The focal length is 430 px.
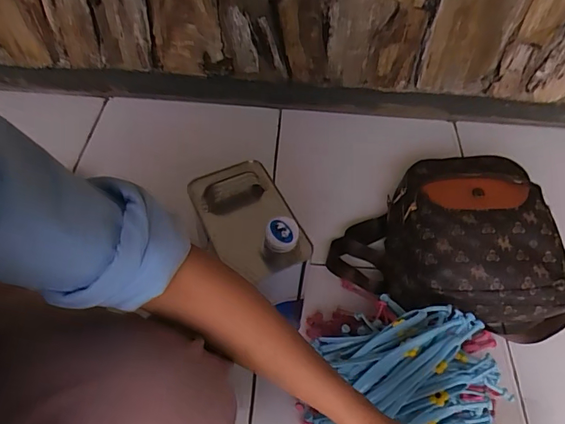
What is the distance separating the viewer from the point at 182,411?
26.4 centimetres

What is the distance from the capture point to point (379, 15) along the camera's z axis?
2.620ft

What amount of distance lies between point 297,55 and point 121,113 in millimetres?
409

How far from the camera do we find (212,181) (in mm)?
546

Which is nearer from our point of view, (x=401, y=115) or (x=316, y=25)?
(x=316, y=25)

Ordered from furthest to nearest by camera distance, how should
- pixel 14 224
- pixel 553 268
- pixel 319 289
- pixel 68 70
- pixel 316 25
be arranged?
pixel 68 70, pixel 316 25, pixel 319 289, pixel 553 268, pixel 14 224

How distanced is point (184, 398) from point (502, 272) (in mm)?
493

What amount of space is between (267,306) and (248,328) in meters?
0.02

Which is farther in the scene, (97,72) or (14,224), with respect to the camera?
(97,72)

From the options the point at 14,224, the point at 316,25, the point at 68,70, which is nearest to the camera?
the point at 14,224

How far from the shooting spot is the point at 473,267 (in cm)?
60.0

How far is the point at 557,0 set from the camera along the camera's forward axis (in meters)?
0.76

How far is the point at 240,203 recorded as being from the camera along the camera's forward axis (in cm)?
54.1

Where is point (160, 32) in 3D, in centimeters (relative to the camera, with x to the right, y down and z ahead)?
(-23.8, -35.1, 83.9)

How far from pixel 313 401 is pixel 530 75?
0.83 metres

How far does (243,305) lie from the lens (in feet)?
1.05

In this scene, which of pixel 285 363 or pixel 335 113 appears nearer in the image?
pixel 285 363

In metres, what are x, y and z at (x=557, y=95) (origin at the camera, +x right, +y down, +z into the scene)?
(0.582, -0.245, 0.896)

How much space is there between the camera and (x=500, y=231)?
0.61m

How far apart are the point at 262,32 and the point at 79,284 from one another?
0.70 meters

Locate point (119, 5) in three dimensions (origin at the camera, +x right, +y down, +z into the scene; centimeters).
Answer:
(-30.5, -38.6, 80.1)

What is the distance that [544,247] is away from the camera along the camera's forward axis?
602 mm

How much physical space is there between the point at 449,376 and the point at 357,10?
0.64 metres
